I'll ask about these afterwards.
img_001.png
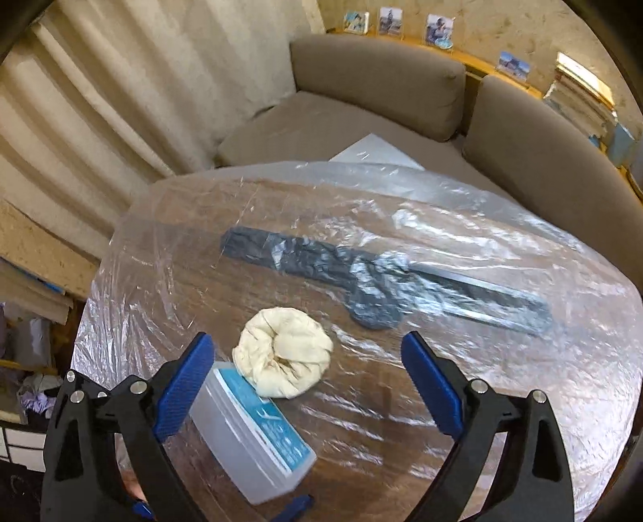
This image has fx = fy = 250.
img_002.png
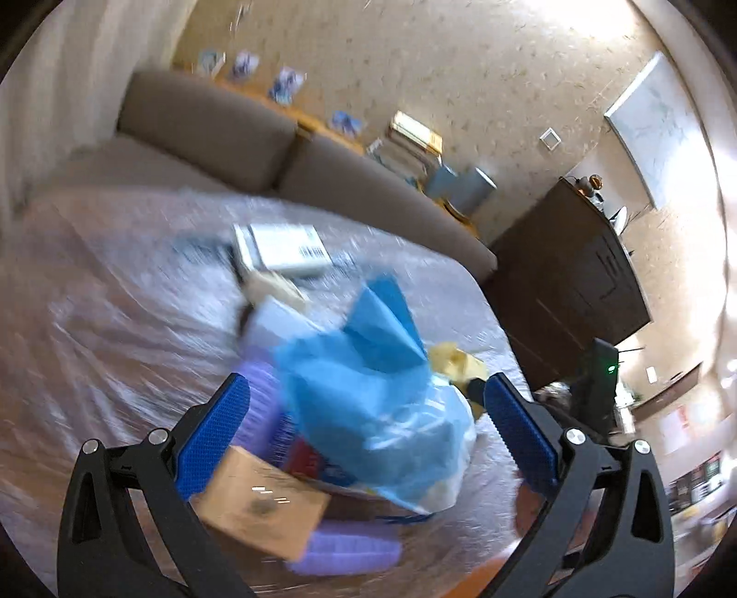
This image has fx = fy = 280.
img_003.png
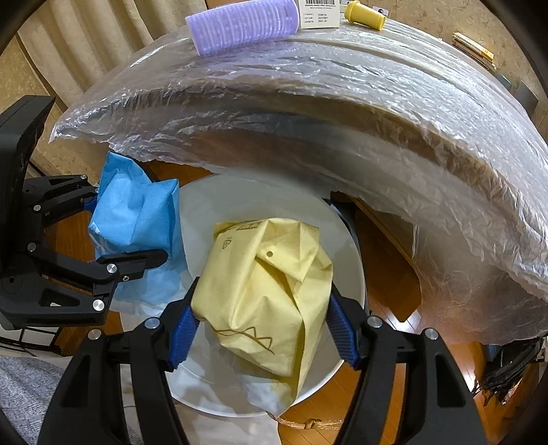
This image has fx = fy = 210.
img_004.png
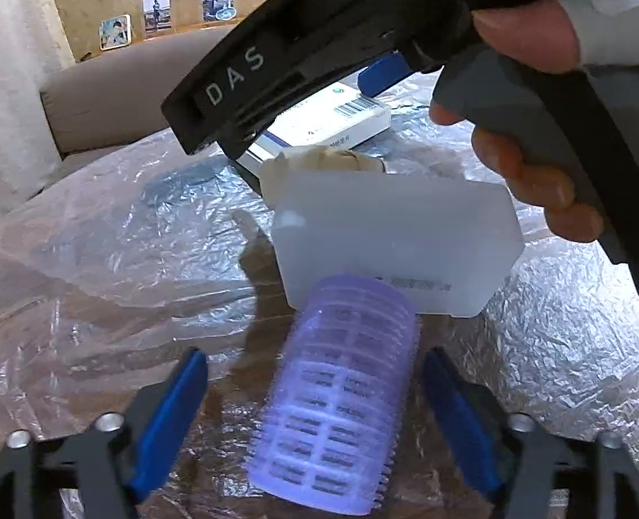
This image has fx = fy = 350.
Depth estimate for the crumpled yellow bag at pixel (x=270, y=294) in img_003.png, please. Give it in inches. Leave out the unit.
3.4

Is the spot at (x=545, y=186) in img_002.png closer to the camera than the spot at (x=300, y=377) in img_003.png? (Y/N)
N

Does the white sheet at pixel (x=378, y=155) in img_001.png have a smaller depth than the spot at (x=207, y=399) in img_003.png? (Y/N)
N

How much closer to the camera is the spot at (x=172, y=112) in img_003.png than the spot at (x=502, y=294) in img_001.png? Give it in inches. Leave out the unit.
1.3

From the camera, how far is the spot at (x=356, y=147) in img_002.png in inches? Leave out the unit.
43.3

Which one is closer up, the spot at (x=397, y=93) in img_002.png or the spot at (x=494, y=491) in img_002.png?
spot at (x=494, y=491) in img_002.png

